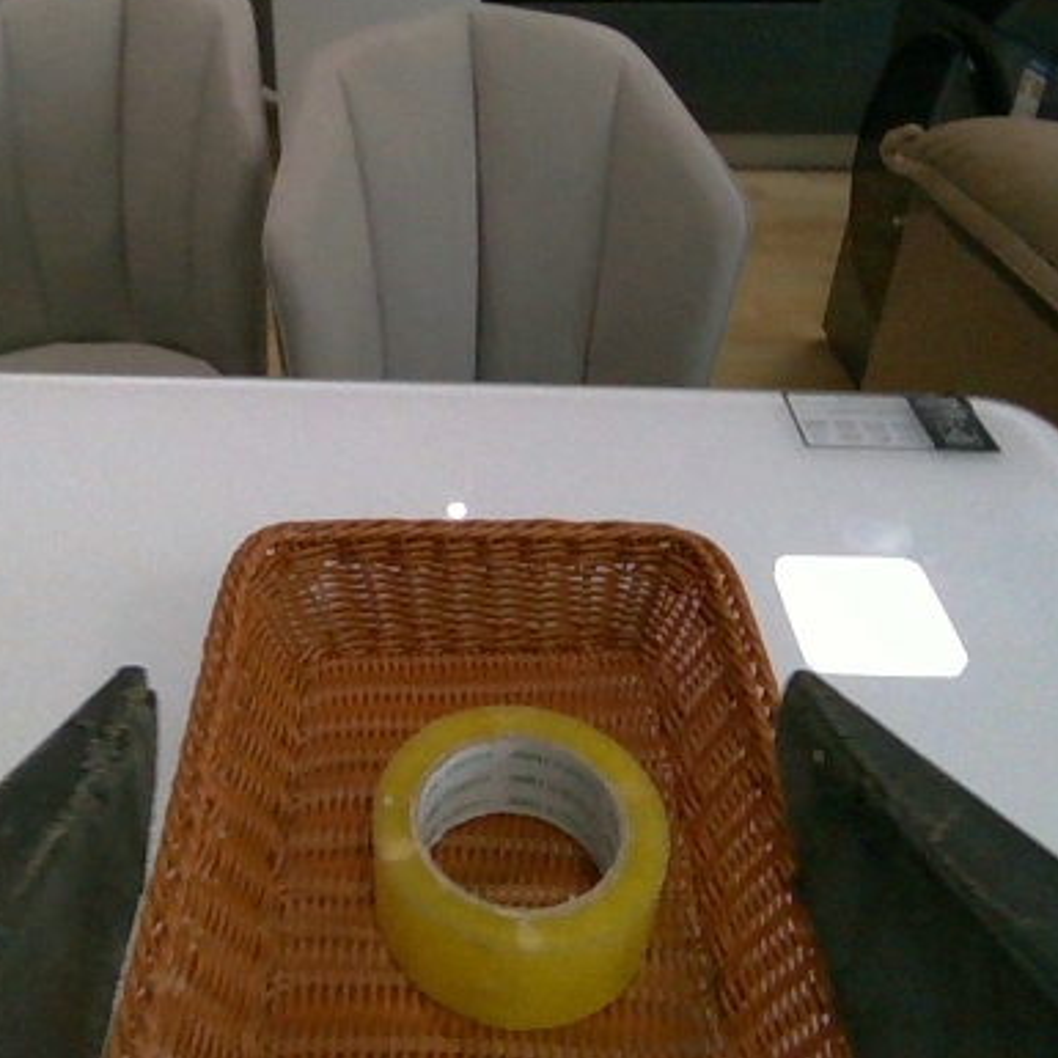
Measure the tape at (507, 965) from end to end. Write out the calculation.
Real size ≈ 12.1 cm
Endpoints: (522, 707), (522, 1029)
Apparent size = 1029 - 707 = 322 px
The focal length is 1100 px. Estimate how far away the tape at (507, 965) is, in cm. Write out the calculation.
Depth = focal length * real size / apparent size = 1100 * 12.1 / 322 = 41.3 cm
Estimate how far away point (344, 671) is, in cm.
54.5
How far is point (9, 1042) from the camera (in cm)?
6.9
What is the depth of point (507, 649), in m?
0.558
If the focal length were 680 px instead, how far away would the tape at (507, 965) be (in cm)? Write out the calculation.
Depth = focal length * real size / apparent size = 680 * 12.1 / 322 = 25.6 cm
